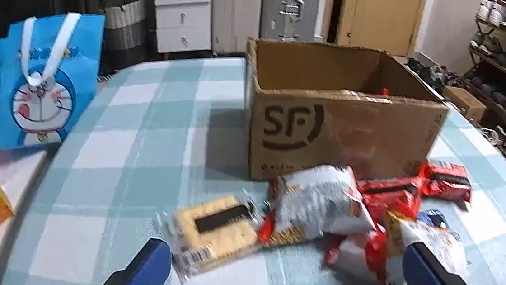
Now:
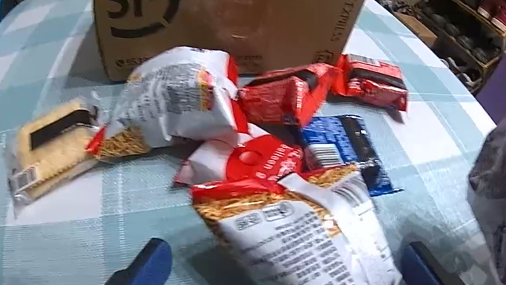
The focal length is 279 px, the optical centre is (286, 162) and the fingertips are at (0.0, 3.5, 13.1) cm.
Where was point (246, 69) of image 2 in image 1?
[359, 175]
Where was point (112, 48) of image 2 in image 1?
[259, 156]
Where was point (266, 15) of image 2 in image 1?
[377, 138]
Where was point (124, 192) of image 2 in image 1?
[285, 269]
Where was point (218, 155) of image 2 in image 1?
[358, 245]
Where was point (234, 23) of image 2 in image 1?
[355, 144]
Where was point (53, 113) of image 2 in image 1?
[211, 203]
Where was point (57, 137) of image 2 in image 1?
[224, 226]
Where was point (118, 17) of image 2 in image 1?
[271, 134]
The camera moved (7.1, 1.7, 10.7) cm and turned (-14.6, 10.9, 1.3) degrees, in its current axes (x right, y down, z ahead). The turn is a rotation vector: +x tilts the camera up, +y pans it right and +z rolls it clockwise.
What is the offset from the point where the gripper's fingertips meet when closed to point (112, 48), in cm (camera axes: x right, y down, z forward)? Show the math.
Same point in image 1: (259, 156)
Lens distortion: too large to triangulate
Depth: about 21.5 cm
Right of the camera: about -16.7 cm
Down from the camera: about -11.0 cm
Offset = (right, down, depth) - fingertips = (-16.7, -11.0, 21.5) - (0.0, 3.5, 13.1) = (-16.7, -14.5, 8.4) cm
Would closing now pinch that exact spot? no
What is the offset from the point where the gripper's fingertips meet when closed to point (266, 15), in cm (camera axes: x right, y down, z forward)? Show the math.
Same point in image 1: (377, 138)
Lens distortion: too large to triangulate
Depth: about 23.6 cm
Right of the camera: about -1.9 cm
Down from the camera: about -13.8 cm
Offset = (right, down, depth) - fingertips = (-1.9, -13.8, 23.6) - (0.0, 3.5, 13.1) = (-1.9, -17.3, 10.5) cm
Would closing now pinch that exact spot? no
